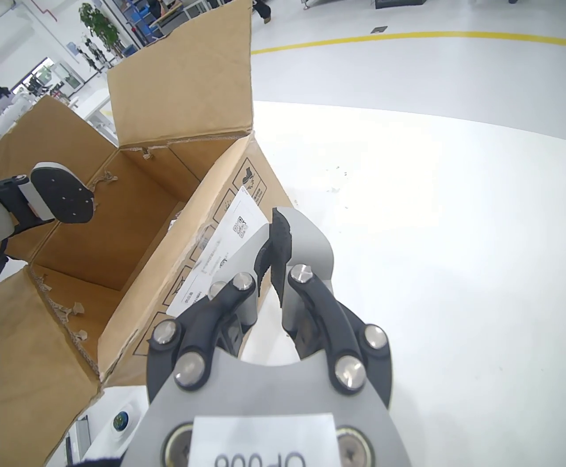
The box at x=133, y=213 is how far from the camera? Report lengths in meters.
approximately 0.404 meters
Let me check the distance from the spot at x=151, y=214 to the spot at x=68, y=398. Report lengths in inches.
approximately 13.7 inches
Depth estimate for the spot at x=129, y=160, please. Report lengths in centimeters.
approximately 38.0 centimeters
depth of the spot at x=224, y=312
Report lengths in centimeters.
approximately 7.6 centimeters
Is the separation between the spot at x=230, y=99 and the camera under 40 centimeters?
yes
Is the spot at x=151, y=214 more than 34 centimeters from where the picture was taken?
yes
